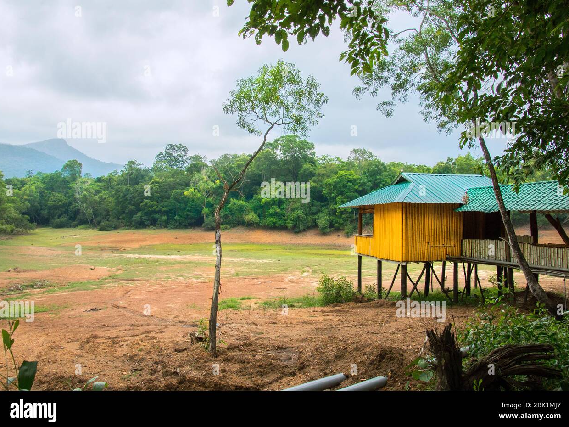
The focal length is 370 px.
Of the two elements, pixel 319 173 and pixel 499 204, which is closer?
pixel 499 204

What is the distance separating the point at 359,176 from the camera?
56.3 meters

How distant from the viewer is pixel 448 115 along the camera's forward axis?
14016 millimetres

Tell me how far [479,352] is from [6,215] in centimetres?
5481

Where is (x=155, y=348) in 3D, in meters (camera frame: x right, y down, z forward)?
(-3.06, 3.21, 8.87)

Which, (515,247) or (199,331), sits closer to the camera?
(199,331)

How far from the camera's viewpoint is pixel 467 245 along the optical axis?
1573cm

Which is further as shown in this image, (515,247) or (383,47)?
(515,247)

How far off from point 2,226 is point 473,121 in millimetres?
51490

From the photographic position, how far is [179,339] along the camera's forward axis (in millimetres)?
9919

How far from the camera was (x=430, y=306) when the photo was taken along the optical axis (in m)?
15.0

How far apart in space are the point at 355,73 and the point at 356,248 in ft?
51.1

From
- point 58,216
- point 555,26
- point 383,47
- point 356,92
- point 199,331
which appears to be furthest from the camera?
point 58,216

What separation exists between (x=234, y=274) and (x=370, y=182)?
34.9 metres

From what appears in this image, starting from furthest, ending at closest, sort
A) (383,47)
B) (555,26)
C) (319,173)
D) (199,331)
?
(319,173) → (199,331) → (383,47) → (555,26)

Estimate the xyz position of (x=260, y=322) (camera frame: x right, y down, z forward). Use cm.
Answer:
(-78, 353, 1212)

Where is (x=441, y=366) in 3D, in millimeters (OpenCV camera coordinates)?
(1581, 1543, 3756)

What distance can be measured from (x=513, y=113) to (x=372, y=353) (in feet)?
13.8

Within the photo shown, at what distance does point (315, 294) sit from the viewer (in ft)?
62.8

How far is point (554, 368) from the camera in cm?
384

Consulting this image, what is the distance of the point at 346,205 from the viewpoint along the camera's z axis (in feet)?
63.2

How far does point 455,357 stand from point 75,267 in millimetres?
28123

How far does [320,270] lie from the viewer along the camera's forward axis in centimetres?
2854
